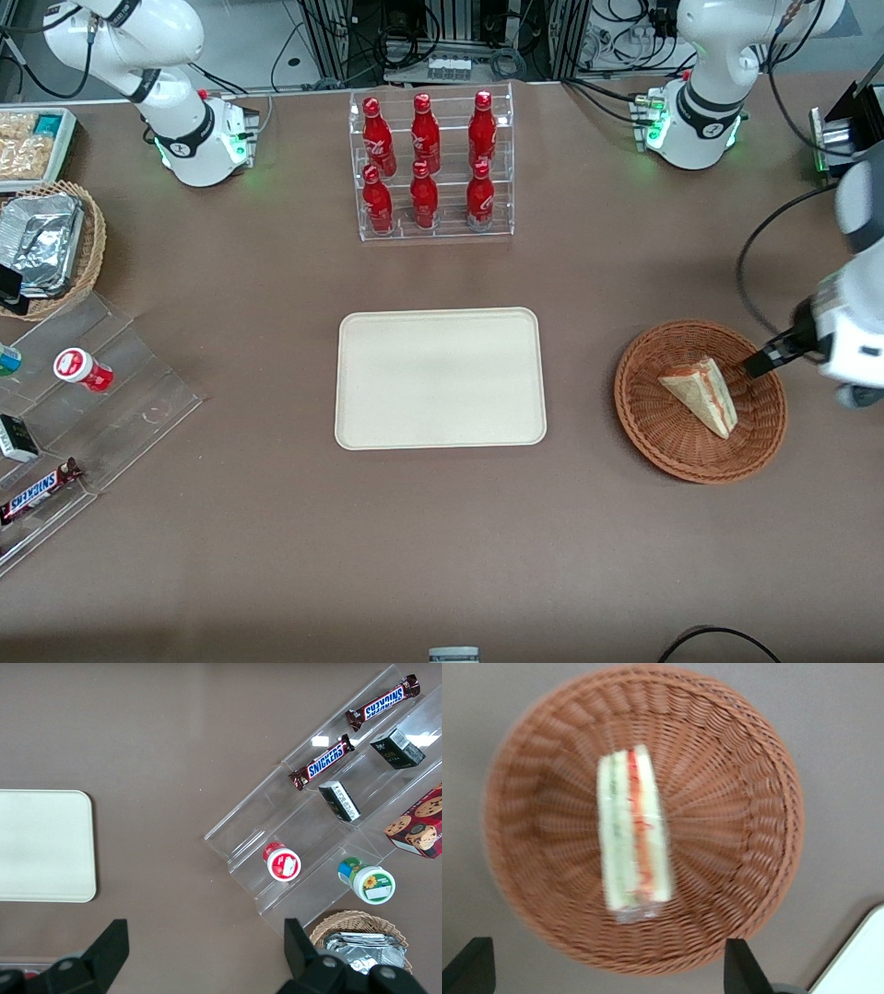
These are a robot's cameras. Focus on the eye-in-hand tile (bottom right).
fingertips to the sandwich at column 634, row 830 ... 16 cm
